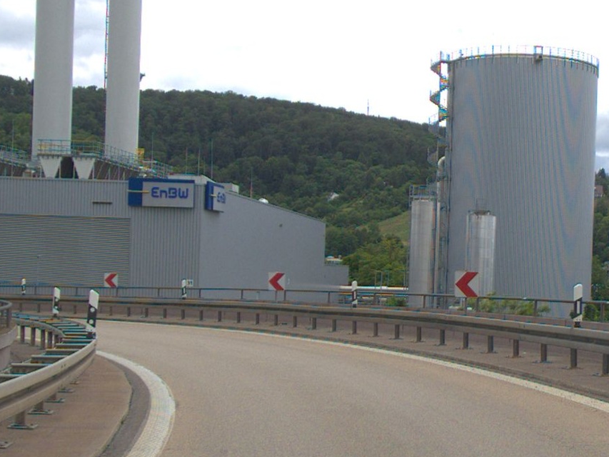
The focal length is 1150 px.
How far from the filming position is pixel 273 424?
12.8m

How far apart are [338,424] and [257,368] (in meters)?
8.66

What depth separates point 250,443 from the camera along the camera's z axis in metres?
11.4

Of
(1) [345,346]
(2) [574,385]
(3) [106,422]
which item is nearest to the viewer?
(3) [106,422]

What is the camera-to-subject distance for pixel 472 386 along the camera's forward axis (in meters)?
16.5

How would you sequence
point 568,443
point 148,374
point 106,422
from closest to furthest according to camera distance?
1. point 568,443
2. point 106,422
3. point 148,374

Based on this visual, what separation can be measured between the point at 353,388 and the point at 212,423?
429 centimetres

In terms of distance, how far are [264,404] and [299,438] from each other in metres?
3.47

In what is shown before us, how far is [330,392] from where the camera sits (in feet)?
53.9

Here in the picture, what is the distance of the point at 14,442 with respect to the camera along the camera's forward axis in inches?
437

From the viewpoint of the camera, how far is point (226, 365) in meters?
22.5

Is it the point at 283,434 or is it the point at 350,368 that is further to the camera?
the point at 350,368

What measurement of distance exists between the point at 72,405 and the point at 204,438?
10.1 ft

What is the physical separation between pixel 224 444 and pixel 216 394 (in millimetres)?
5383

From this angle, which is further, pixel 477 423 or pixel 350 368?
pixel 350 368

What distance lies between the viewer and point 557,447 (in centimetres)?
1045

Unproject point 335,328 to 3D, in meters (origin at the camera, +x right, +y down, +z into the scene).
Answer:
(0.89, 2.74, 33.32)

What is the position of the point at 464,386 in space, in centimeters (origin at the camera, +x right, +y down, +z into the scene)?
(230, 219, 1651)

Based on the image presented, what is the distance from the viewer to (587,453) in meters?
10.1

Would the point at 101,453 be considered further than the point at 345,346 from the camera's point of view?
No

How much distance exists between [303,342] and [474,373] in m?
10.2

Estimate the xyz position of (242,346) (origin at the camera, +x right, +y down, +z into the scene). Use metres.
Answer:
(-1.46, 2.69, 27.78)

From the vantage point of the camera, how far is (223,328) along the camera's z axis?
35.9 m
